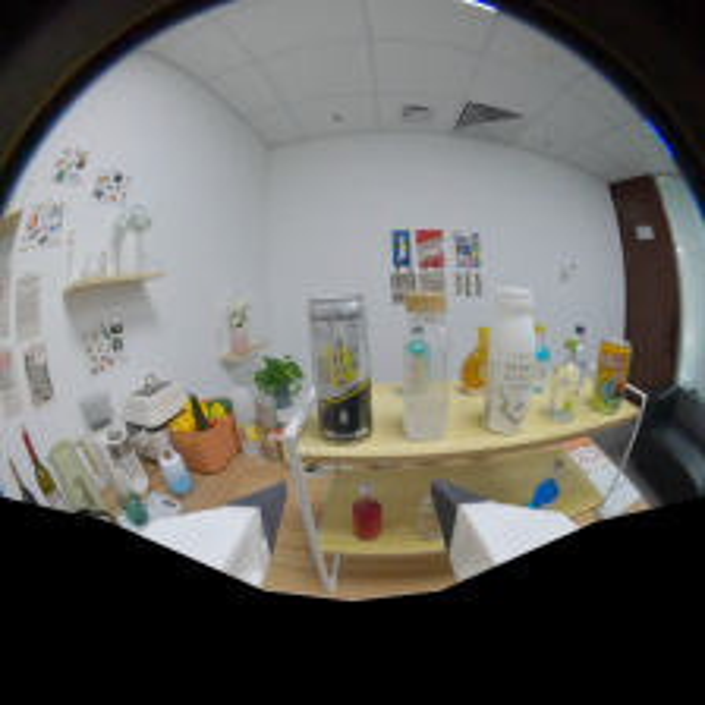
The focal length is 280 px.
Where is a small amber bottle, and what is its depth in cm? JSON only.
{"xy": [473, 372], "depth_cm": 35.5}
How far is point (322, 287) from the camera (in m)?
2.036
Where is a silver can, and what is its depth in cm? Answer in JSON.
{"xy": [335, 325], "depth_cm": 23.1}
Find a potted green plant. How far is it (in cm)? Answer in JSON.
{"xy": [281, 379], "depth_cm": 145.1}
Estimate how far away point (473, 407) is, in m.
0.322
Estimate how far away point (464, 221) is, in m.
1.798
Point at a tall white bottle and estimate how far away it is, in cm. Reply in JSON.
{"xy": [511, 344], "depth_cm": 22.8}
